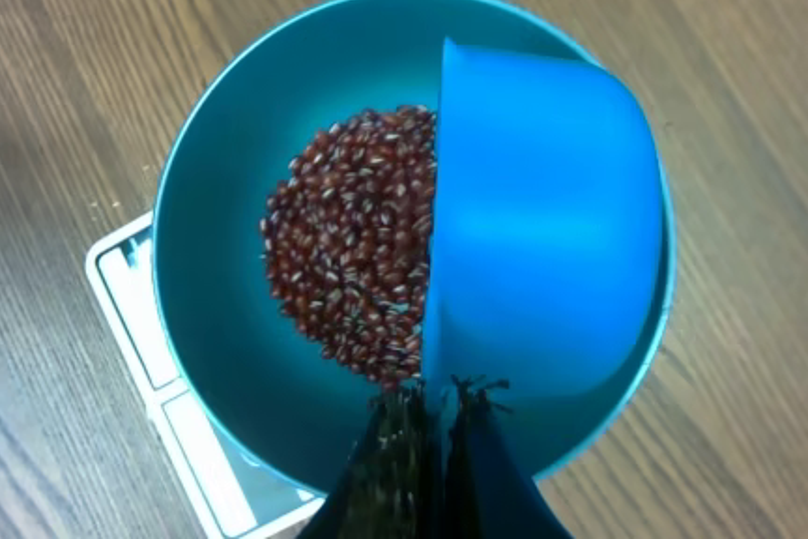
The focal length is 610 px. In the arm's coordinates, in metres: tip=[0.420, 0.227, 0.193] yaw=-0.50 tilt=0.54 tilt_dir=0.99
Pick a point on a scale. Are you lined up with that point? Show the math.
Scale: pixel (251, 504)
Going straight down, the gripper lands at: (433, 318)
Gap right in the image ≈ -0.079 m
Gap up in the image ≈ -0.080 m
Image right, in the arm's axes = (cos(yaw), sin(yaw)) = (cos(-0.50), sin(-0.50)) = (0.878, -0.479)
Image up, in the arm's axes = (-sin(yaw), cos(yaw)) = (0.479, 0.878)
Move = gap right · image right + gap up · image up = -0.079 · (0.878, -0.479) + (-0.080) · (0.479, 0.878) = (-0.108, -0.032) m
Target = tip + move = (0.420, 0.227) + (-0.108, -0.032) = (0.312, 0.195) m
Length of the move = √((-0.108)² + (-0.032)²) = 0.113 m
Lined up (within 0.02 m)? 0.113 ≥ 0.02, so no
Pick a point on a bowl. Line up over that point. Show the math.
Bowl: pixel (346, 60)
Going straight down, the gripper lands at: (433, 318)
Gap right in the image ≈ -0.035 m
Gap up in the image ≈ 0.101 m
Image right, in the arm's axes = (cos(yaw), sin(yaw)) = (cos(-0.50), sin(-0.50)) = (0.878, -0.479)
Image up, in the arm's axes = (-sin(yaw), cos(yaw)) = (0.479, 0.878)
Move = gap right · image right + gap up · image up = -0.035 · (0.878, -0.479) + 0.101 · (0.479, 0.878) = (0.018, 0.105) m
Target = tip + move = (0.420, 0.227) + (0.018, 0.105) = (0.438, 0.332) m
Length of the move = √(0.018² + 0.105²) = 0.107 m
Already lined up (within 0.02 m)? 0.107 ≥ 0.02, so no
